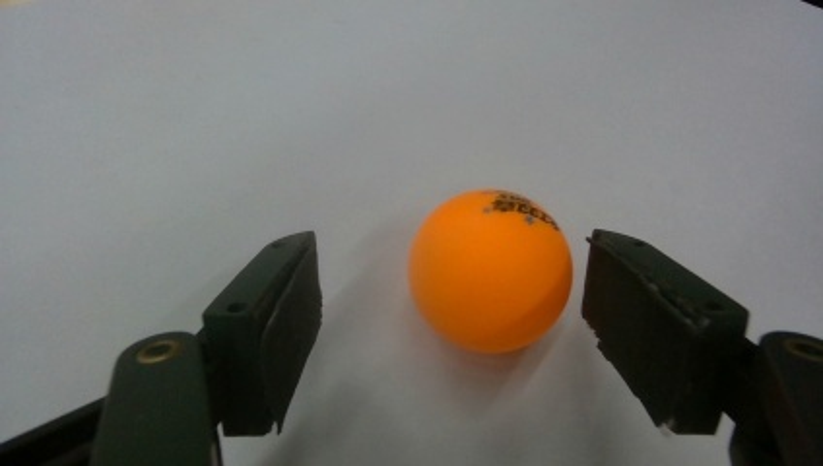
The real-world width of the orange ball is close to 1.5 in.
